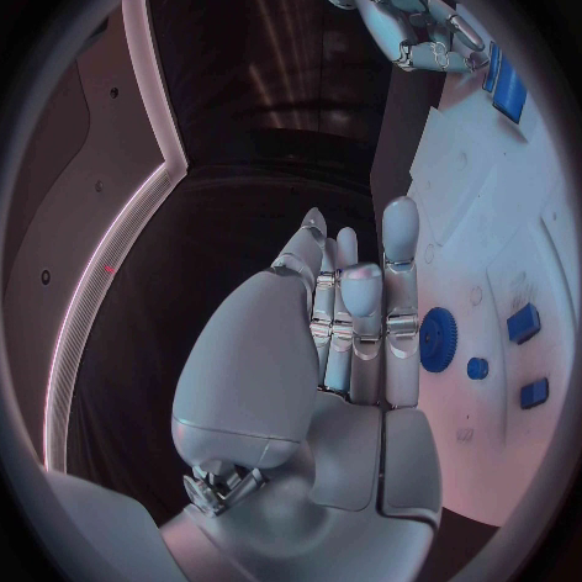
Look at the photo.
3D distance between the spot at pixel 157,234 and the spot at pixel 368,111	167 cm
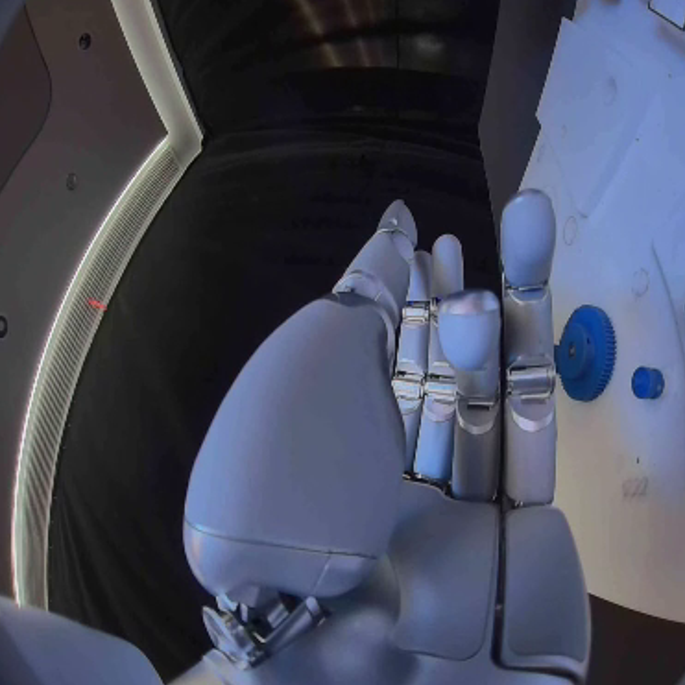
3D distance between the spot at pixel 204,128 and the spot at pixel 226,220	105 cm
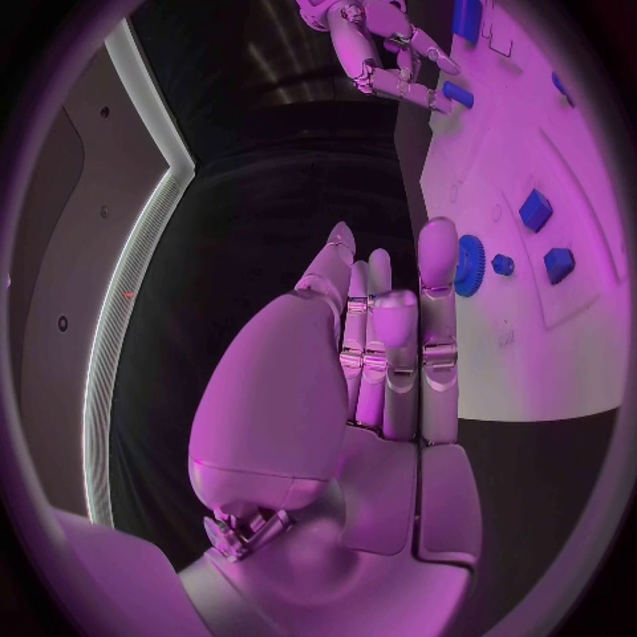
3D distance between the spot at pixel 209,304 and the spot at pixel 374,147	126 cm
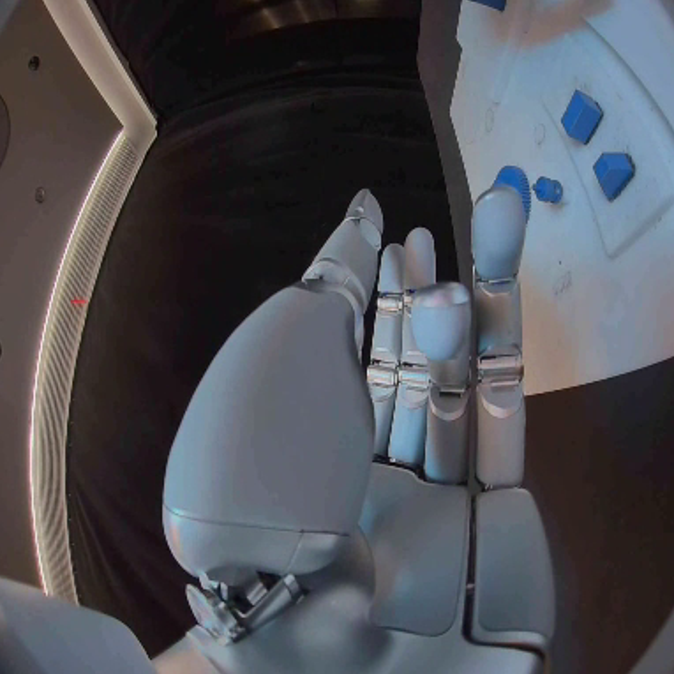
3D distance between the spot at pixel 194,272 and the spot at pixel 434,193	91 cm
